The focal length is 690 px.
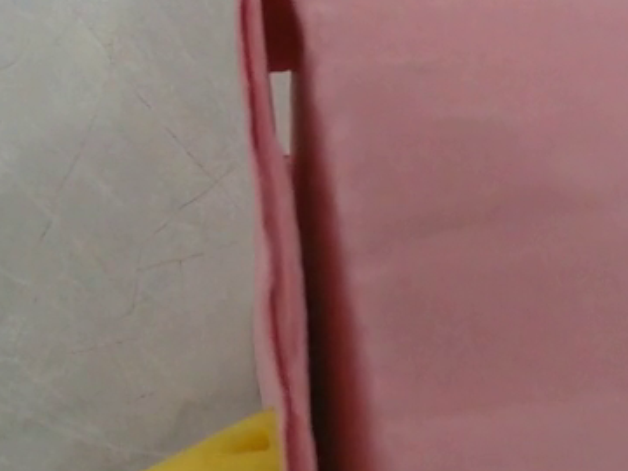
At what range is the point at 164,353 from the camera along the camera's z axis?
134 millimetres

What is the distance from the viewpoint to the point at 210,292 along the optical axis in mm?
138

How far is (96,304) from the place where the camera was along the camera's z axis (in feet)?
0.444

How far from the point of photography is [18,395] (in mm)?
130

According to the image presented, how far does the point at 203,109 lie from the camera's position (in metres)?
0.148

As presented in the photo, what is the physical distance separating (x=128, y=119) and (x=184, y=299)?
4.1 centimetres

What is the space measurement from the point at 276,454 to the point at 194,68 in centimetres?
9.6

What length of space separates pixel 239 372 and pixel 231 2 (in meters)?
0.083

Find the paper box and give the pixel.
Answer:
[587,208]

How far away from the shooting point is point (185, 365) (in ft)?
0.440

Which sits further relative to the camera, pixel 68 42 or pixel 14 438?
pixel 68 42

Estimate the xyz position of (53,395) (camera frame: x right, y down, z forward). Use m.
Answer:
(-0.049, 0.030, 0.130)

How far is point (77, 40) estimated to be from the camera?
0.149 meters

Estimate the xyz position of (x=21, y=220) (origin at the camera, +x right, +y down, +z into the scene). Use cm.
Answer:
(-5.9, -0.3, 13.8)

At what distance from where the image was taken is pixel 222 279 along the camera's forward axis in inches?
5.47

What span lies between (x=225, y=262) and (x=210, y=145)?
26 mm
